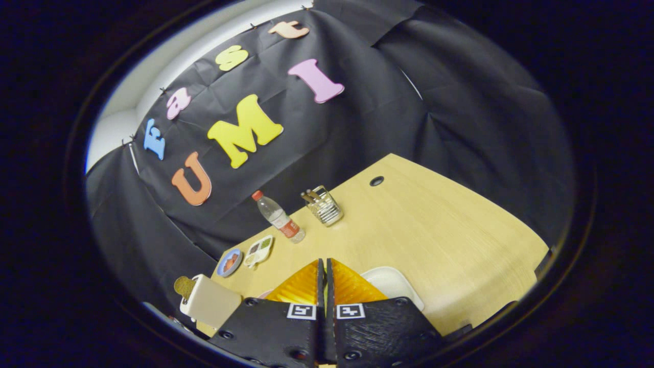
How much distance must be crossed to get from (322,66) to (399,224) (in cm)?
86.6

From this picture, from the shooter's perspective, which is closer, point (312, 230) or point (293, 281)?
point (293, 281)

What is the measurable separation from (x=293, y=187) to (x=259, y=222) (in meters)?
0.330

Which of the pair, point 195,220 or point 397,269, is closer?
point 397,269

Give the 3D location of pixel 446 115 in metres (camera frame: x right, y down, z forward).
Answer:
(0.578, -0.409, 0.596)

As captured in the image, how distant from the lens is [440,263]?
8.01 inches

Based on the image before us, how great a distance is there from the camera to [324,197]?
1.604 feet

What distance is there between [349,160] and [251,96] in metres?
0.658

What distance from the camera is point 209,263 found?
793 mm

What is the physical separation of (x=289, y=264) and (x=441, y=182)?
1.716ft

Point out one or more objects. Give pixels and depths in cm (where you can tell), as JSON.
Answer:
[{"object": "wooden table", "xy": [434, 230], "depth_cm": 27.8}, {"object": "white divided dish", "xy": [259, 250], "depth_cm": 58.7}, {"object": "white tray", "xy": [392, 284], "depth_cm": 21.7}, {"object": "white toaster", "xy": [210, 302]}, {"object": "red cap", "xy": [257, 195], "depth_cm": 45.8}]

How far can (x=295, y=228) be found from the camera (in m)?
0.514

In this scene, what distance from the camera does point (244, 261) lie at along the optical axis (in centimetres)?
55.7

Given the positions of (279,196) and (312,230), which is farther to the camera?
(279,196)

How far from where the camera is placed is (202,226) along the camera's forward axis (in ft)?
2.650

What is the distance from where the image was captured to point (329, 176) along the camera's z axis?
86.0 centimetres

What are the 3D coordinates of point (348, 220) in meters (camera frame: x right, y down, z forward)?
(0.051, 0.119, 0.493)

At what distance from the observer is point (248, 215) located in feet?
2.841
